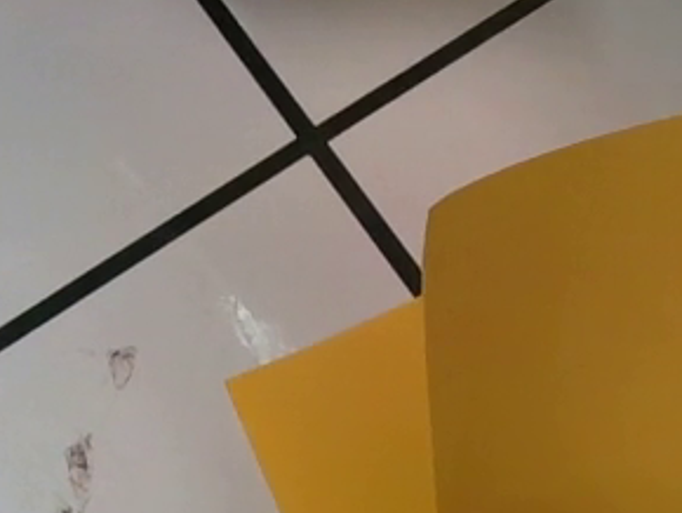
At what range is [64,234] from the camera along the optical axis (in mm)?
171

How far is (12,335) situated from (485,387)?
0.269 ft

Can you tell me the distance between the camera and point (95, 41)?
0.600 ft

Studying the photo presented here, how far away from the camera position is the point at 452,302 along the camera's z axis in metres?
0.160

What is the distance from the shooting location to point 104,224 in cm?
17.1

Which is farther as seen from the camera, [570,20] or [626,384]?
[570,20]

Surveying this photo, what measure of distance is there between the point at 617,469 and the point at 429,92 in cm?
7.6

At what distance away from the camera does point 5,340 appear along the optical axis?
16.6 centimetres

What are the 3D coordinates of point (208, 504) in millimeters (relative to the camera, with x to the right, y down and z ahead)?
(-22, 41, 154)

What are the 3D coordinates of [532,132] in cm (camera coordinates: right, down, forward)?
(3.6, -2.3, 17.1)

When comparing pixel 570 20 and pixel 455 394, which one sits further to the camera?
pixel 570 20

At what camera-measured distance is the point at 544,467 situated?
0.149 metres

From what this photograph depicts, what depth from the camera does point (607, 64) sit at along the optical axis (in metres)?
0.174

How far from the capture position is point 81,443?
0.522 feet

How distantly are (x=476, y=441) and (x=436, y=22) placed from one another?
8.0 centimetres

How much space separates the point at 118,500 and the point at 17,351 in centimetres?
3.2

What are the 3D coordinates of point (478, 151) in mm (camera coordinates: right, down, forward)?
(26, -19, 170)

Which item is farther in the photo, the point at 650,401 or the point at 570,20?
the point at 570,20

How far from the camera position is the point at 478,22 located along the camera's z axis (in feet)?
0.585

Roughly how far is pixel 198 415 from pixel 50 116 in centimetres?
6.4

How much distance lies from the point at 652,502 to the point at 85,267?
0.105 m
